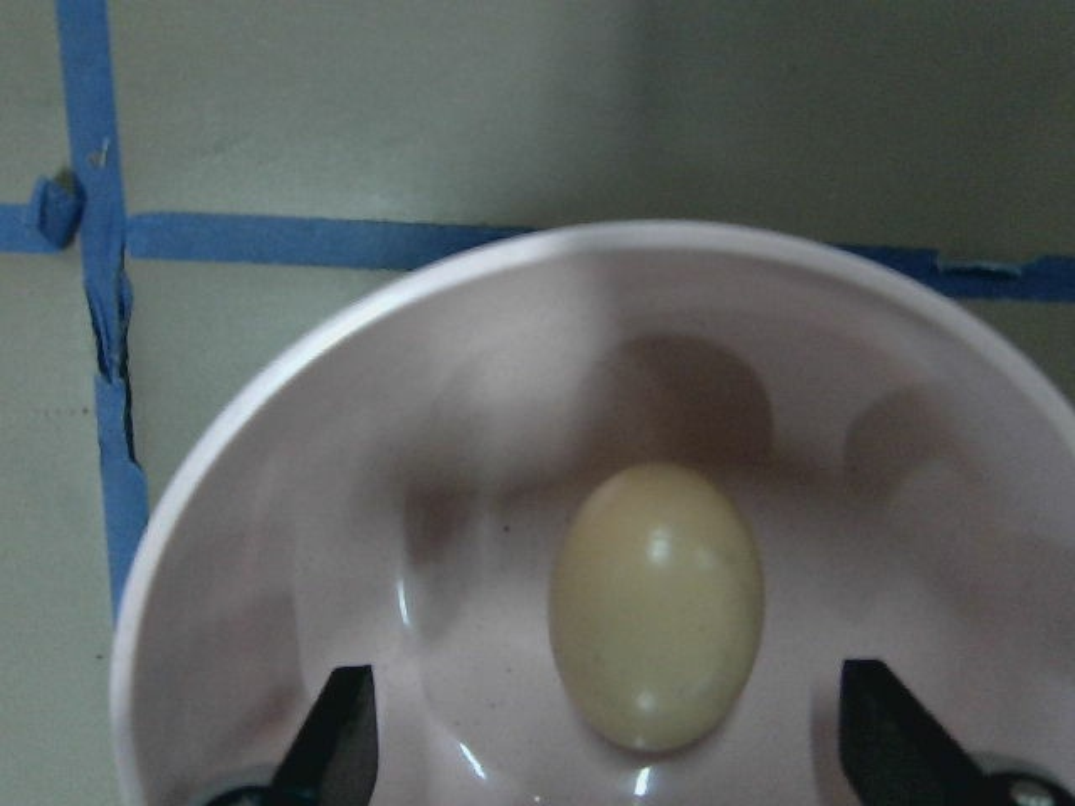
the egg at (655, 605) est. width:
0.041 m
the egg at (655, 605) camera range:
0.145 m
